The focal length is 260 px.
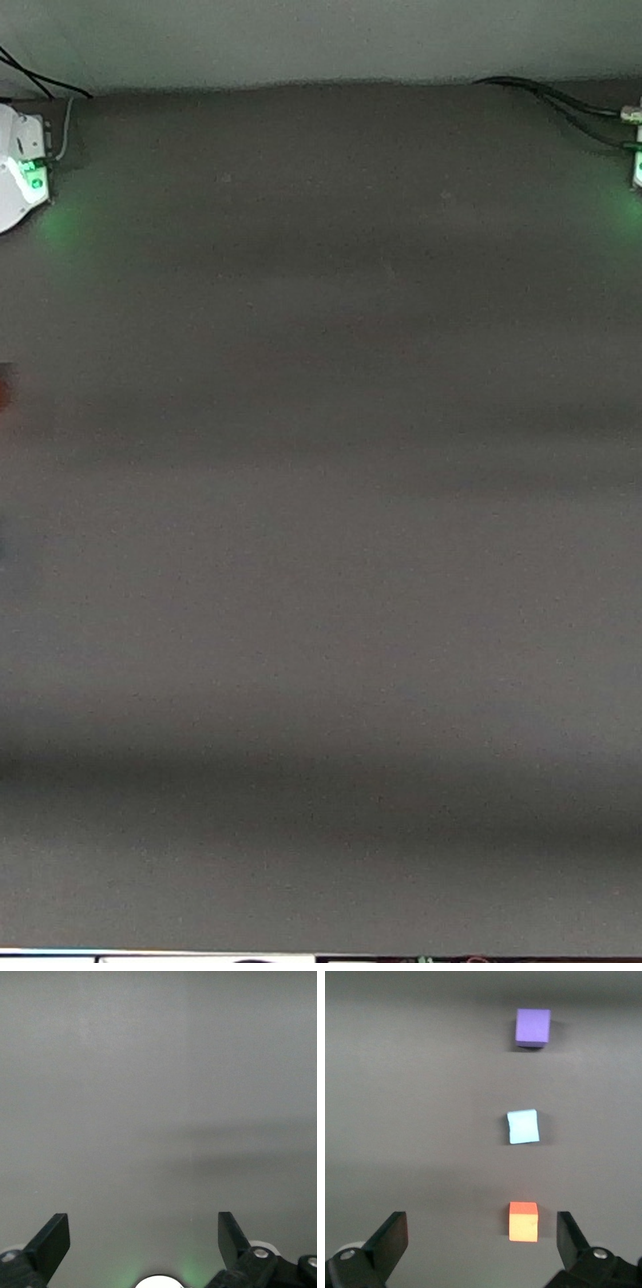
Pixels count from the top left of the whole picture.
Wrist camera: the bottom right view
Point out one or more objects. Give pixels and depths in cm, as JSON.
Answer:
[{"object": "orange block", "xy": [523, 1221], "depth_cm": 54.2}]

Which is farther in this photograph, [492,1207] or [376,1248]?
[492,1207]

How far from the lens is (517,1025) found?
0.493 metres

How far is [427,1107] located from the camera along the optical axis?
59.5cm

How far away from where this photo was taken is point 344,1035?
1.960 ft

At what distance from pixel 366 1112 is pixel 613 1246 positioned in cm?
66.2

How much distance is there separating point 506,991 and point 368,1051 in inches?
13.36

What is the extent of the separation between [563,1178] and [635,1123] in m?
0.195

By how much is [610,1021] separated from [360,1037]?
550 mm

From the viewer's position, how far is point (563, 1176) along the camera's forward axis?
1.889 ft

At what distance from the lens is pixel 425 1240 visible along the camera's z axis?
2.094 feet

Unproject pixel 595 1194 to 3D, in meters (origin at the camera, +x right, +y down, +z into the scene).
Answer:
(0.256, 0.149, 0.571)

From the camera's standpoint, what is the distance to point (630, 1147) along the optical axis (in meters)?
0.548

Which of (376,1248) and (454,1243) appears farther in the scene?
(454,1243)

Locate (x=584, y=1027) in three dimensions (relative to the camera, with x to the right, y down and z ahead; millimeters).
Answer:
(215, -216, 530)

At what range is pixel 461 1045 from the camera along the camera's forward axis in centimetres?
56.7

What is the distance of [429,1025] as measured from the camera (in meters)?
0.570

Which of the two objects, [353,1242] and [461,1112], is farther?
[353,1242]
